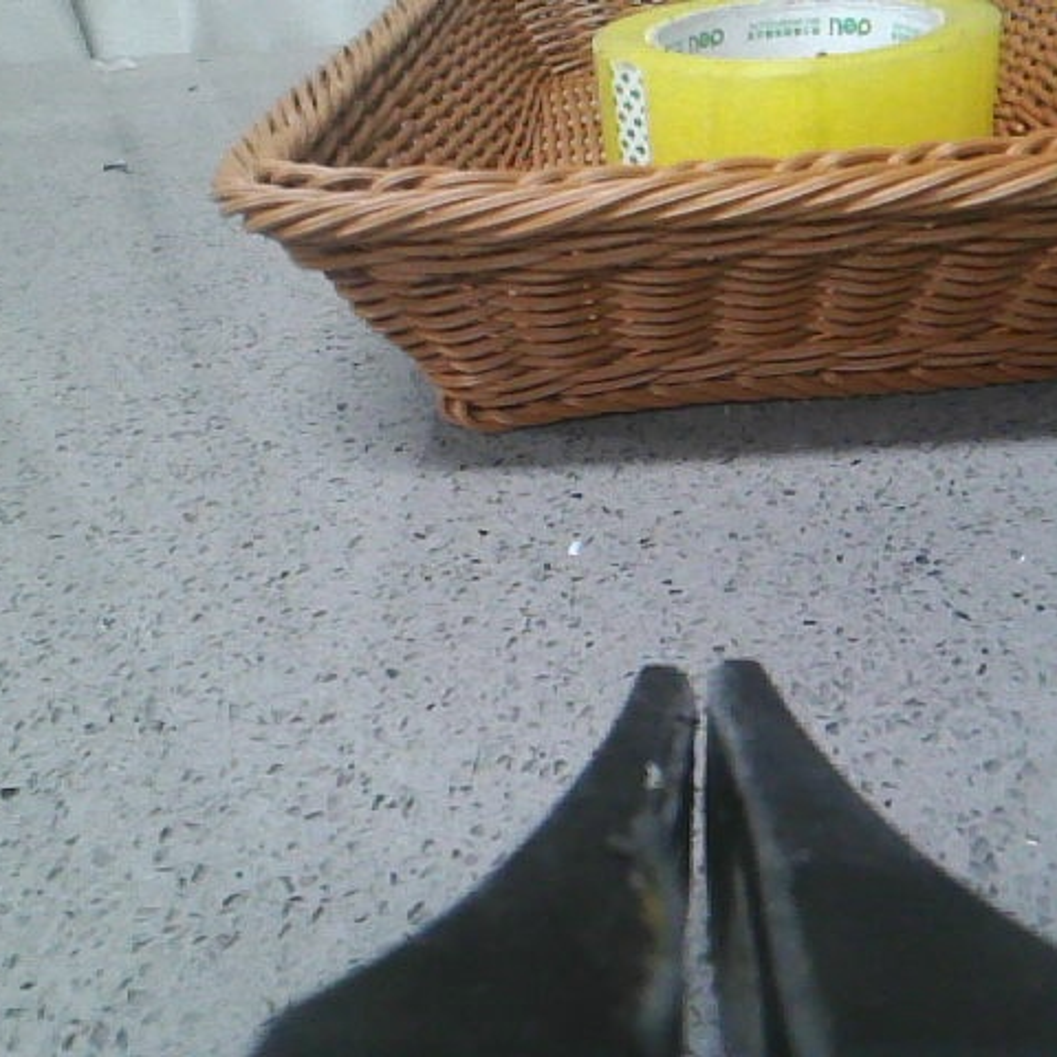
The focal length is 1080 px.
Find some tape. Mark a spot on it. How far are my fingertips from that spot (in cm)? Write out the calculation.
Where the fingertips would meet: at (687, 792), depth ≈ 11.6 cm
Tape: at (705, 78), depth ≈ 26.2 cm
Ahead = object depth - fingertip depth = 26.2 - 11.6 = 14.6 cm
Right of the fingertips ≈ 0.4 cm
Down from the fingertips ≈ -13.0 cm
Total distance = √(ahead² + right² + down²) = √(14.6² + 0.4² + (-13.0)²) = 19.6 cm
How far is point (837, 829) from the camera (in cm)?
7.7
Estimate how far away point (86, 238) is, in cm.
38.5
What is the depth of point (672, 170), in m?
0.198
